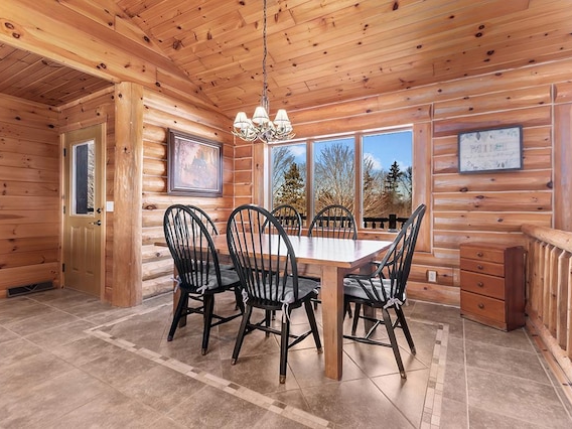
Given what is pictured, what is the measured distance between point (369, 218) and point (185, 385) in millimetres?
2948

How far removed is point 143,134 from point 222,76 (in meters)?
1.26

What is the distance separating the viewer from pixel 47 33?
8.68 ft

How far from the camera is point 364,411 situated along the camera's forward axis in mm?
1594

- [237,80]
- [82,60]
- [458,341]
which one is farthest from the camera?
[237,80]

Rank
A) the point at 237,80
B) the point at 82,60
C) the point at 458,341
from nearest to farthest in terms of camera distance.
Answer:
the point at 458,341 < the point at 82,60 < the point at 237,80

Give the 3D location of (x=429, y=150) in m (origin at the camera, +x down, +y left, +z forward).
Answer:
(-0.74, -1.66, 3.46)

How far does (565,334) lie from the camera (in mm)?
2058

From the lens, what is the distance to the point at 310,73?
141 inches

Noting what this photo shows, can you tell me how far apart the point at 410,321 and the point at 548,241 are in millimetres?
1282

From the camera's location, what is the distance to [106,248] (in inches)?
137

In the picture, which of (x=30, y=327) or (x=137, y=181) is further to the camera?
(x=137, y=181)

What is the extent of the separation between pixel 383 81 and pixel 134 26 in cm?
286

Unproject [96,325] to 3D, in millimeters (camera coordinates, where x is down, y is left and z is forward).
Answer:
(1021, 1741, 2750)

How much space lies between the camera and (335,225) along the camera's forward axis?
3463mm

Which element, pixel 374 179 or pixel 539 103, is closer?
pixel 539 103

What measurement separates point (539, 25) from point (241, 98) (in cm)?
327

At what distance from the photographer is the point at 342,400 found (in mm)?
1686

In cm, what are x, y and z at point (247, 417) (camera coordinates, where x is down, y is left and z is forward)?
(105, 20, 155)

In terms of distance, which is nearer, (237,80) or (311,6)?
(311,6)

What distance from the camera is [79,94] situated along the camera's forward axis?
3726mm

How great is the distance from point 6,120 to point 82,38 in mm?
1817

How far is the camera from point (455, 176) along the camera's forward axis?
131 inches
